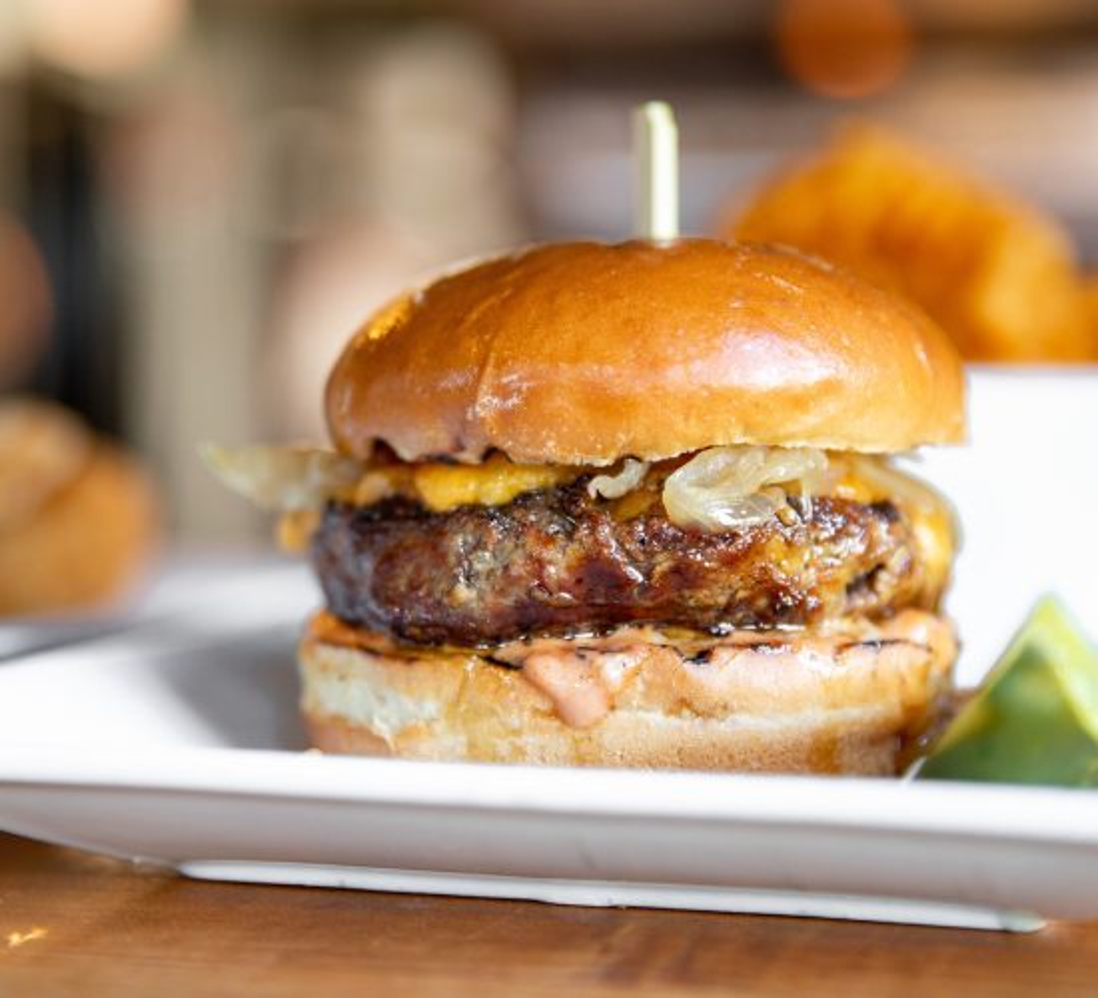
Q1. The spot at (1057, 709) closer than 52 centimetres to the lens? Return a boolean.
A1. true

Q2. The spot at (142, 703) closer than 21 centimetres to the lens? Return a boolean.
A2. false

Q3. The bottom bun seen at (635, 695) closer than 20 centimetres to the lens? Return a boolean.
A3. false

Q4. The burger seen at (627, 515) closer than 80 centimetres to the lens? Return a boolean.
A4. true

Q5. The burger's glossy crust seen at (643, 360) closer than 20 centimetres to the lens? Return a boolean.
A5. false

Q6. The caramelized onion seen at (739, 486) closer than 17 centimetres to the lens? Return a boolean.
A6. false

